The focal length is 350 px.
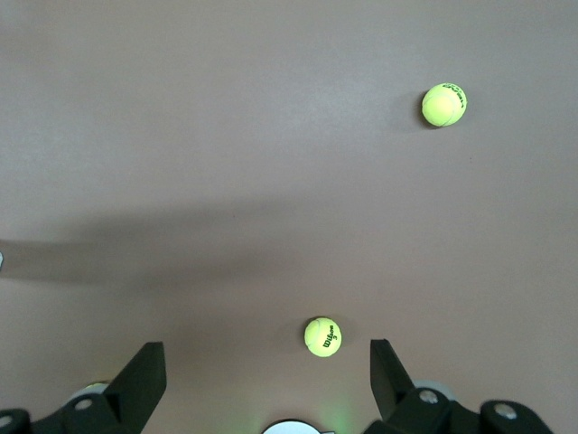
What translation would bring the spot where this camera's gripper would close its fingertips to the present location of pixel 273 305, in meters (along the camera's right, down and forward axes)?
(-0.023, 0.105, 0.502)

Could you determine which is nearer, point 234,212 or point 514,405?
point 514,405

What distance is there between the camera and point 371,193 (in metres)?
0.623

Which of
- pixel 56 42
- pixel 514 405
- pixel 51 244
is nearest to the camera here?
pixel 514 405

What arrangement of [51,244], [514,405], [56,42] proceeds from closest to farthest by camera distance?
[514,405], [56,42], [51,244]

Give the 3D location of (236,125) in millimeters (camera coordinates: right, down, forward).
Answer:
(-94, -160, 599)

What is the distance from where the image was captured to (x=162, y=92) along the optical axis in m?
0.588

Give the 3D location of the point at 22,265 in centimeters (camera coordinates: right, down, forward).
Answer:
(-50.5, 8.8, 64.9)

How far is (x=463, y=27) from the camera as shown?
1.863 feet

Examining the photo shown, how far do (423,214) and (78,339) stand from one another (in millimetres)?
703

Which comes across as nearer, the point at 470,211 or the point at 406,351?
the point at 470,211

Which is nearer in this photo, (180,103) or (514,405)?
(514,405)

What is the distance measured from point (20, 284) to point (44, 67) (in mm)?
399

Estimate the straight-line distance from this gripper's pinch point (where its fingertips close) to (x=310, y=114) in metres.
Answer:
0.495

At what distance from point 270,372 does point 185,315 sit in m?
0.203

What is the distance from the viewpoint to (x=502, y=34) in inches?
22.44

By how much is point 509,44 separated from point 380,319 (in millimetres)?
528

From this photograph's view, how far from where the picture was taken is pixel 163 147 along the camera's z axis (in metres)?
0.607

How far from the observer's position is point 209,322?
2.209 ft

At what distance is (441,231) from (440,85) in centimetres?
25.3

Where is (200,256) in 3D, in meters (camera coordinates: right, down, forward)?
(-0.167, 0.070, 0.647)

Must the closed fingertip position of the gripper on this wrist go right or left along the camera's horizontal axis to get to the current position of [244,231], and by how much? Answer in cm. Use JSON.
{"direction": "left", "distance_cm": 7.4}

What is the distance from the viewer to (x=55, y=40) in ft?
1.876

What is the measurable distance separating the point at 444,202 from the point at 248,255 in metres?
0.368

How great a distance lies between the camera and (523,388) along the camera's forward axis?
0.704m

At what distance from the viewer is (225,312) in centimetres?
66.9

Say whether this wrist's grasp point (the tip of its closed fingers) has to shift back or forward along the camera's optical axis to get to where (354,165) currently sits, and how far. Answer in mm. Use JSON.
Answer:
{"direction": "forward", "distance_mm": 450}
